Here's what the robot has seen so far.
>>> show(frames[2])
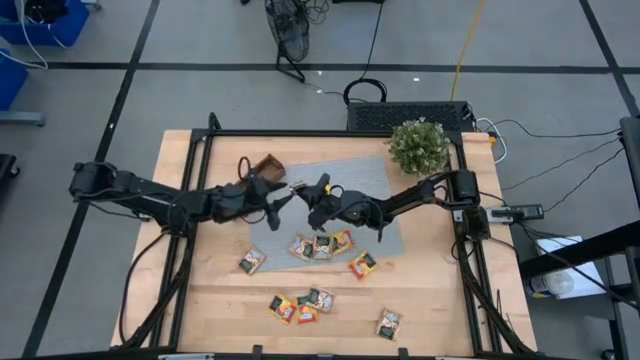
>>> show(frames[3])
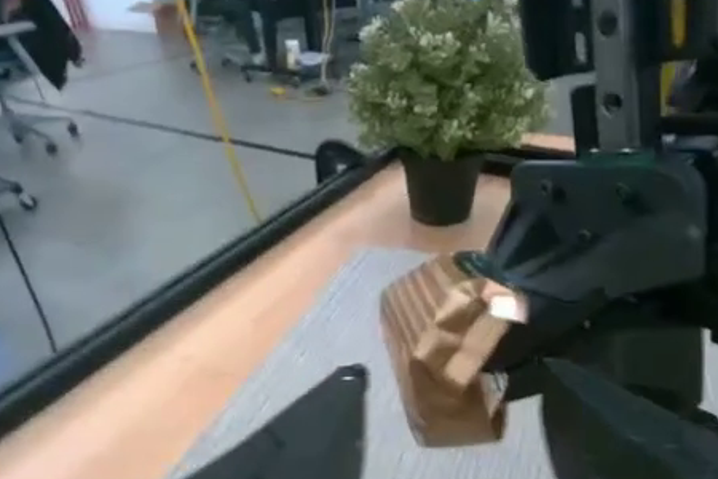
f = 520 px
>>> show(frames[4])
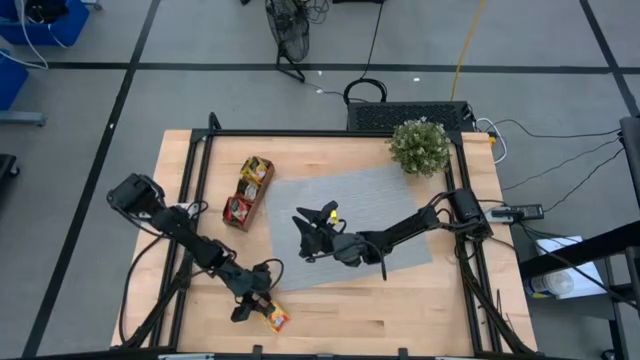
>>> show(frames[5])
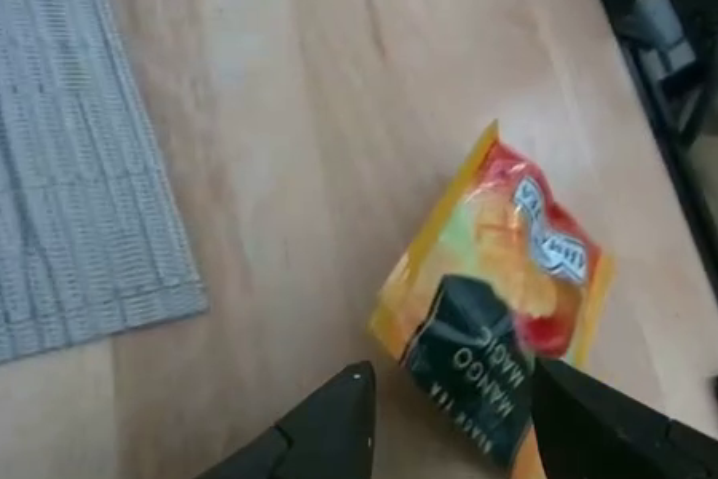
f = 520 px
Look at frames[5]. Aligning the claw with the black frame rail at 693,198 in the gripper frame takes 9.5 centimeters to the right and 2.1 centimeters up.
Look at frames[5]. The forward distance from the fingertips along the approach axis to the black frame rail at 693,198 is 9.0 centimeters.
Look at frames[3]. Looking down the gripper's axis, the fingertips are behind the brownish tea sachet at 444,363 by 0.9 centimeters.
